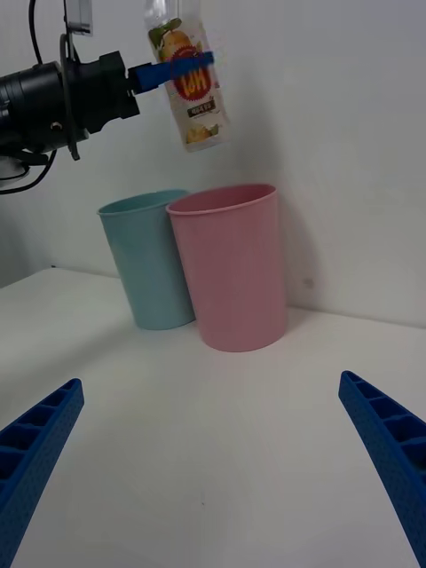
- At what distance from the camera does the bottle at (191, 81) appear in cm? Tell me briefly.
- 37.2 centimeters from the camera.
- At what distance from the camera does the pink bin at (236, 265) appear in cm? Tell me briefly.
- 46.4 centimeters from the camera.
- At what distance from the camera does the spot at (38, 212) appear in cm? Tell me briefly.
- 105.2 centimeters from the camera.
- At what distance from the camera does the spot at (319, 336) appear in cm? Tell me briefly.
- 53.6 centimeters from the camera.
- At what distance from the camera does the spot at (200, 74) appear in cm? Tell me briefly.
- 37.1 centimeters from the camera.
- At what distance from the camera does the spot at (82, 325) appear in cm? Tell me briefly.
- 70.8 centimeters from the camera.
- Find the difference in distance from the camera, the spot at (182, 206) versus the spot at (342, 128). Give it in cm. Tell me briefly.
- The spot at (182, 206) is farther by 9.9 centimeters.
